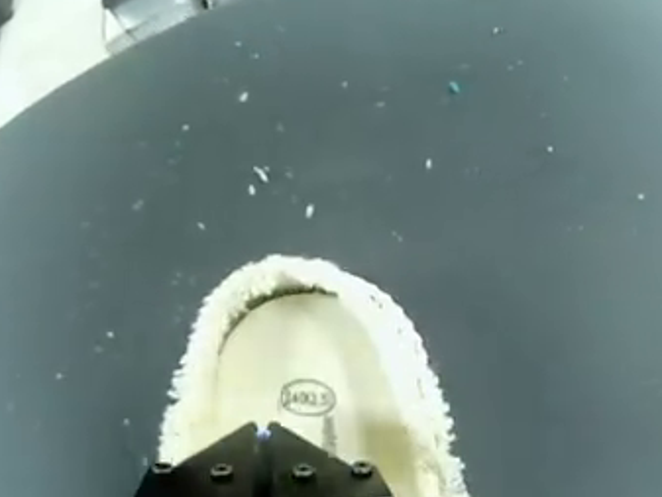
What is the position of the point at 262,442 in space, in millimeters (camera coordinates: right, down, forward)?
(-16, 48, 95)

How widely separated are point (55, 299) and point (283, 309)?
0.432 ft

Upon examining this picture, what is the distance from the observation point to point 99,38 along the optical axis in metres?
1.126

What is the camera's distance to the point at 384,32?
0.165m

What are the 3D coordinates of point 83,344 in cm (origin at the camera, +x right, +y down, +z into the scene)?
(-11.2, 4.3, 16.2)

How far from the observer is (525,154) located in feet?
0.490

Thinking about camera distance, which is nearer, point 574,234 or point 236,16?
point 574,234

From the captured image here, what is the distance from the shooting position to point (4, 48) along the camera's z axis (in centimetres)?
124.0

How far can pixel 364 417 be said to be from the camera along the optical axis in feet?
0.365

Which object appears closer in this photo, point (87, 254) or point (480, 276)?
point (480, 276)

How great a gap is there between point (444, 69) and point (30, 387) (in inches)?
9.79

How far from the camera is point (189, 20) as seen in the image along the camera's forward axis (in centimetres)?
18.3

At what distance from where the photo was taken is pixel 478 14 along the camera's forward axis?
162 millimetres

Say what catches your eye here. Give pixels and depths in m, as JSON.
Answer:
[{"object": "insole", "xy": [297, 368], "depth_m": 0.112}]

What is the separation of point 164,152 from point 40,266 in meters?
0.089

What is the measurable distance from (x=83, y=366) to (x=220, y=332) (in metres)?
0.102

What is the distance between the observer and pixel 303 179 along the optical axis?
6.26 inches

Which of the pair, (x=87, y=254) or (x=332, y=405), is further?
(x=87, y=254)
